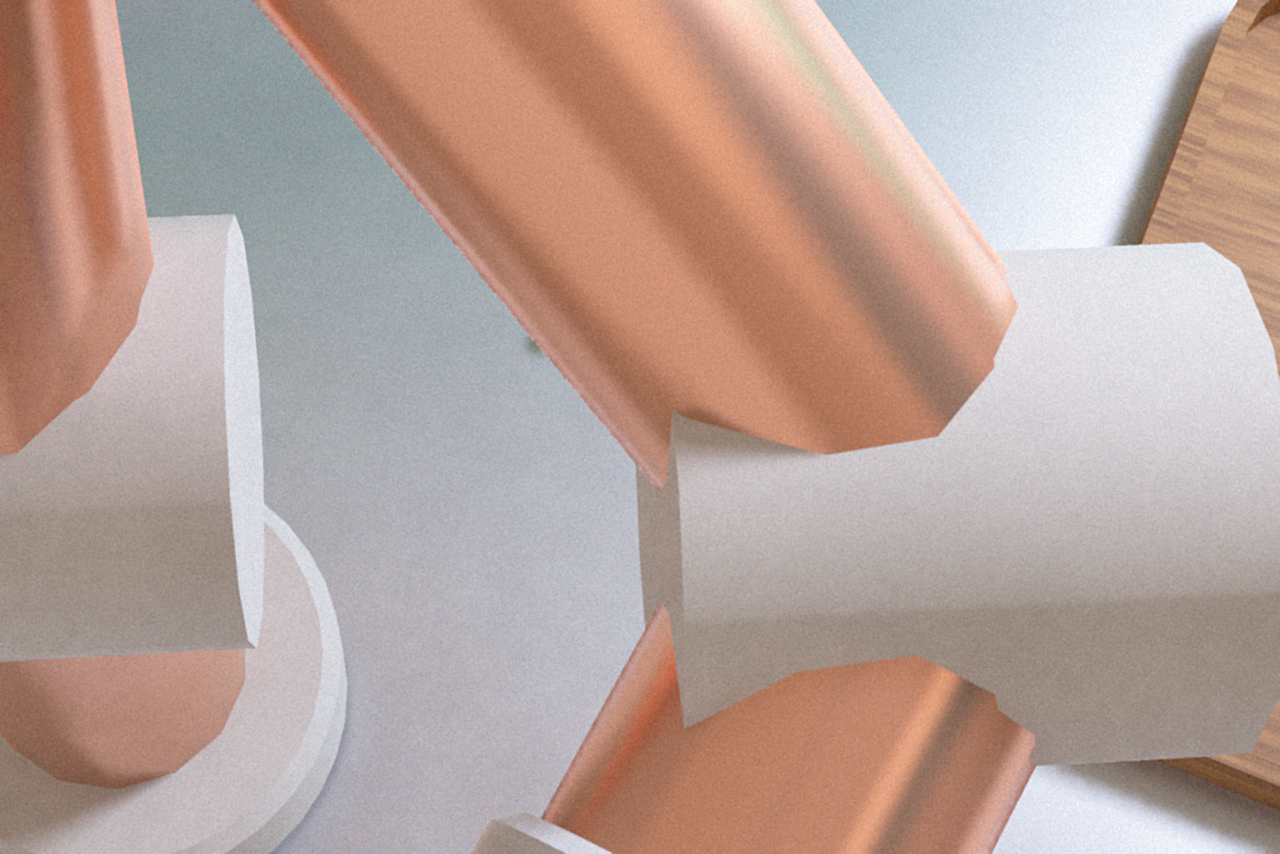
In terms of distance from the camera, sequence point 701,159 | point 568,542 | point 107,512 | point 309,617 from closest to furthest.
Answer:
point 701,159
point 107,512
point 309,617
point 568,542

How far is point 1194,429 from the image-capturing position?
0.347 m

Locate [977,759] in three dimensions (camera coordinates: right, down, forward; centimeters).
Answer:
(4.7, 4.7, 35.2)

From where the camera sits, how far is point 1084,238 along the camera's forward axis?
2.221ft

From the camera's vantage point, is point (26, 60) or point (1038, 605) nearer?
point (1038, 605)

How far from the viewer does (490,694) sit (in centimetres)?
62.1

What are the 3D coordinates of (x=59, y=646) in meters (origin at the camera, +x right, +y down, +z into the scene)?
(-0.102, 0.038, 0.438)

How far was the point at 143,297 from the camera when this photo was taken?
0.424 m

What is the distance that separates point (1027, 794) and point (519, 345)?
6.85 inches

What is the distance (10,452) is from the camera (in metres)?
0.415

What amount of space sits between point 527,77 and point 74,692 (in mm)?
228

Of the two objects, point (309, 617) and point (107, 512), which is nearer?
point (107, 512)

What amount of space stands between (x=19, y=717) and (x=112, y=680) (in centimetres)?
3.3

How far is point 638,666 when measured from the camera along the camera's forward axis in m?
0.364

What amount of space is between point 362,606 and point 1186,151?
25.0 centimetres

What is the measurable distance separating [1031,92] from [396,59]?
40.0cm

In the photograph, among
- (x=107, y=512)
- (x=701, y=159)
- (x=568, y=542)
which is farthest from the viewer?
(x=568, y=542)

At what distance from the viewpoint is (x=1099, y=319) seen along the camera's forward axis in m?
0.356

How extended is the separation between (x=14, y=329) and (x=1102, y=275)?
6.73 inches

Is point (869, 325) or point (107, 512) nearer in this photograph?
point (869, 325)

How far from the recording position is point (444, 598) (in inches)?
24.79

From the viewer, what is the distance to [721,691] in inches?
13.66

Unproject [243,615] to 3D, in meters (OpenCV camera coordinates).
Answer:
(-0.069, 0.033, 0.434)
